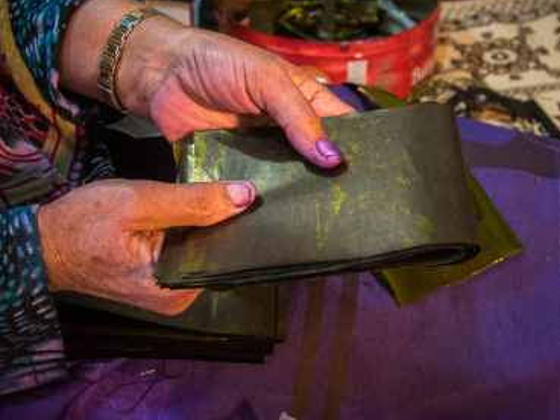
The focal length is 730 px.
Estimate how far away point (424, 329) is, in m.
0.392
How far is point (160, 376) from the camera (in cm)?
37.3
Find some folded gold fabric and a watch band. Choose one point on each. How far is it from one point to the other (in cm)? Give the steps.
Folded gold fabric: at (334, 203), depth ≈ 33.5 cm
Watch band: at (117, 52), depth ≈ 39.8 cm
Difference across the image ≈ 14.2 cm
Depth difference = 39.8 - 33.5 = 6.3 cm
Distance = sqrt(difference across the image^2 + depth difference^2) = sqrt(14.2^2 + 6.3^2) = 15.5 cm
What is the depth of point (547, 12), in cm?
87.2
